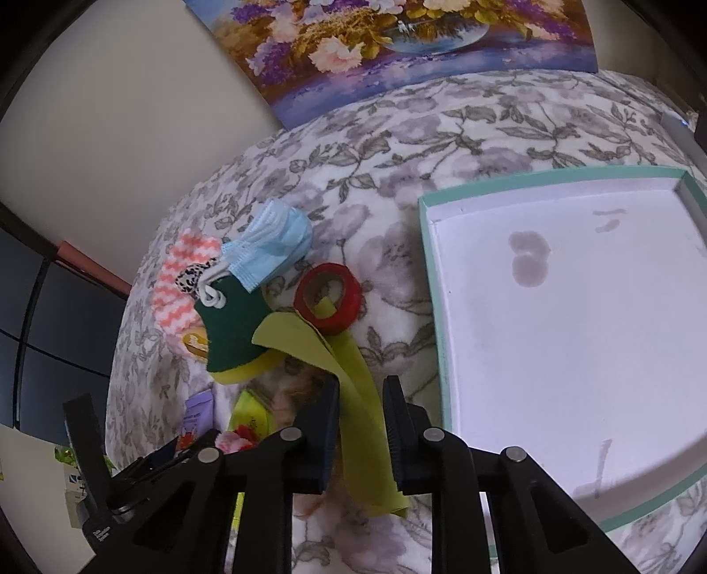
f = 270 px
| the red tape roll near (329, 296) or the spot at (313, 485) in front | The spot at (313, 485). |
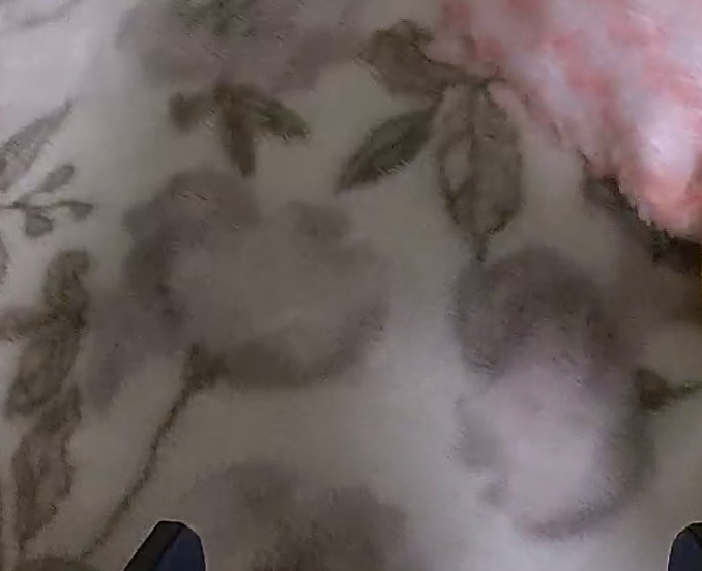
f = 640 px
| the spot at (596, 259) or the pink-and-white sock near (674, 60) in front | The pink-and-white sock near (674, 60). |
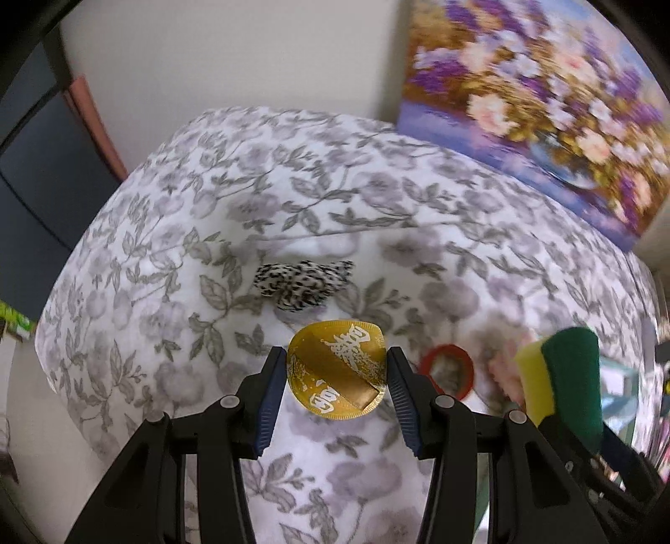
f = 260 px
| the leopard-print scrunchie near (302, 285) or the floral blanket near (251, 188) in front | The leopard-print scrunchie. |
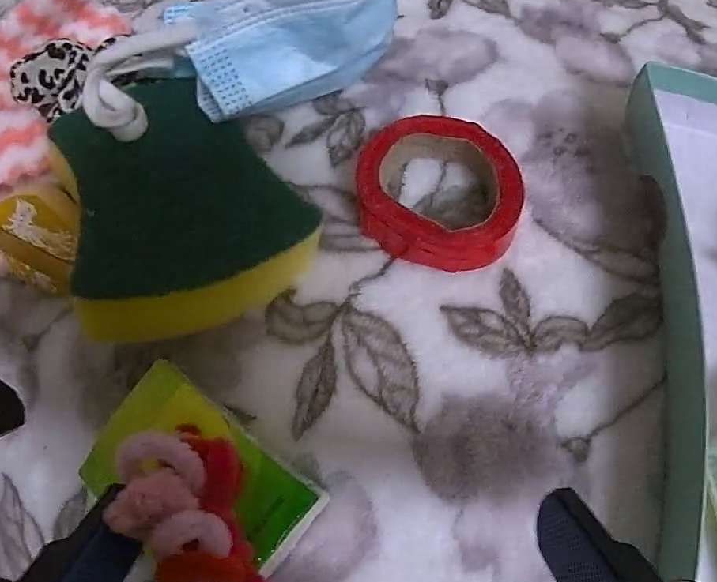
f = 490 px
| the spot at (450, 249) or the red tape roll near (439, 195) in front | The spot at (450, 249). |
